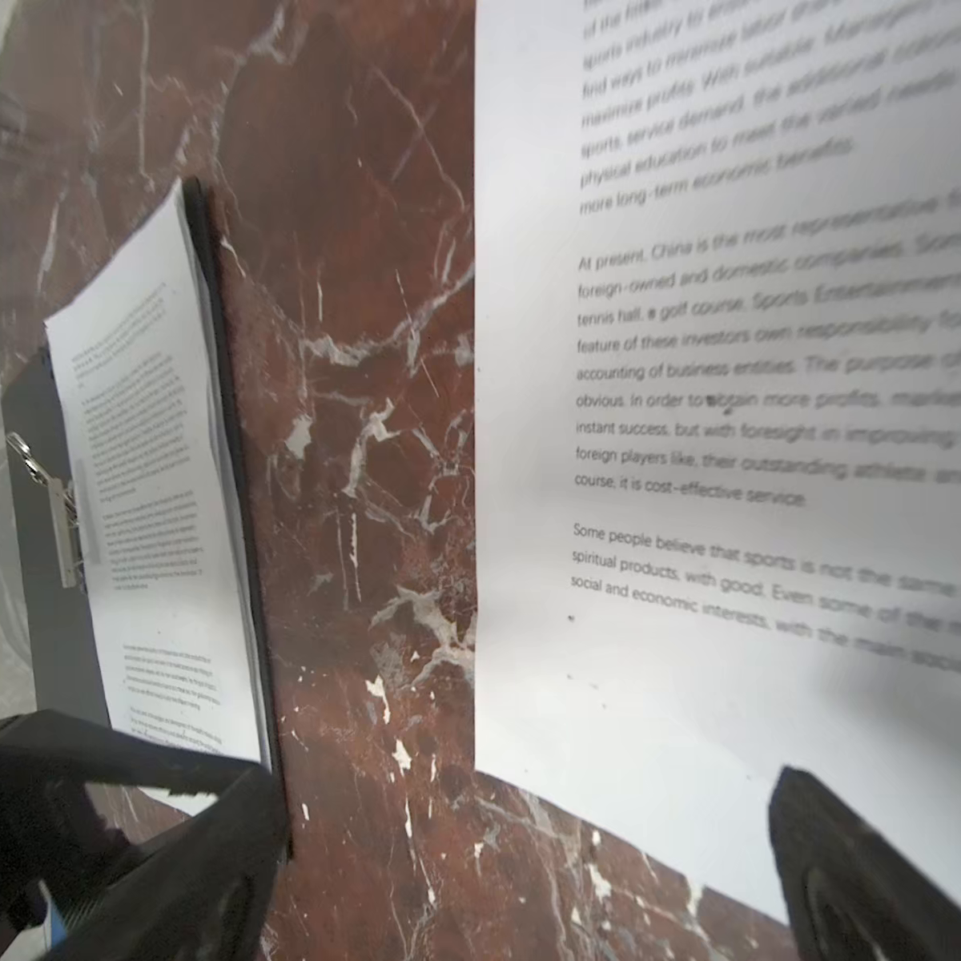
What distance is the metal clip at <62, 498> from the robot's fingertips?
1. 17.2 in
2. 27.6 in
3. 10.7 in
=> 1
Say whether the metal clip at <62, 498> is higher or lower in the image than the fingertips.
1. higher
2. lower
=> 1
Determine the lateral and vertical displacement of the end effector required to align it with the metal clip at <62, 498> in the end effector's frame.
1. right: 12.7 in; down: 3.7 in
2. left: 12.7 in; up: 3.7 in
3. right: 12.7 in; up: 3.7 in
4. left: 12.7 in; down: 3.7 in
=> 4
